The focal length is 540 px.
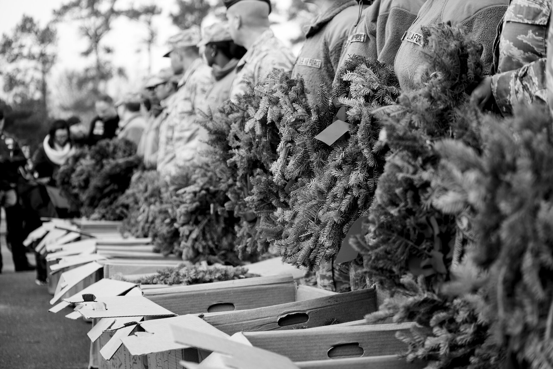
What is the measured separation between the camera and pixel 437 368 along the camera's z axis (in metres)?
1.31

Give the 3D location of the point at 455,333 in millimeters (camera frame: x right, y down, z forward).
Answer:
(428, 356, 1285)

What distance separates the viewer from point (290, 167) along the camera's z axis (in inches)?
83.8

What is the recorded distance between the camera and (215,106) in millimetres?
3807

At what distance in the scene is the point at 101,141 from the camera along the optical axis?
6246 millimetres

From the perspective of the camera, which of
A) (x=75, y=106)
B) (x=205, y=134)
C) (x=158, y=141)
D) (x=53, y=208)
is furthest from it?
(x=75, y=106)

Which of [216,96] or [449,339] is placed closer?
[449,339]

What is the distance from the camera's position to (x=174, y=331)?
1.25 meters

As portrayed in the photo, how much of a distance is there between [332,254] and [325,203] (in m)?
0.19

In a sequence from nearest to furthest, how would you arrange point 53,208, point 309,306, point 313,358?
point 313,358
point 309,306
point 53,208

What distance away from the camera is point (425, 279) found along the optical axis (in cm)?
135

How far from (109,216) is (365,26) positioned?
12.5 ft

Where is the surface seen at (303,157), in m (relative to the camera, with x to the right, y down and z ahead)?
(0.10, -0.10, 2.10)

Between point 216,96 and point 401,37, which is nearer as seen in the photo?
point 401,37

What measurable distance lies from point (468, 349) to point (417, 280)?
0.64ft

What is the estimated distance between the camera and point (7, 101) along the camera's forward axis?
2288 centimetres

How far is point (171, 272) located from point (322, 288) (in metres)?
0.73

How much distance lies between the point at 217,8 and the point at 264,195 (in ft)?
53.8

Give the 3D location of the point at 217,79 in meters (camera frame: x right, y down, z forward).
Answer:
(-0.46, -0.82, 4.22)

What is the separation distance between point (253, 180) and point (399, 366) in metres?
1.25

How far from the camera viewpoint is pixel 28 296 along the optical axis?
5.53 meters

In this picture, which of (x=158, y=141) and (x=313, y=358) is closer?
(x=313, y=358)

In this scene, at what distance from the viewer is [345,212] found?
6.16 ft
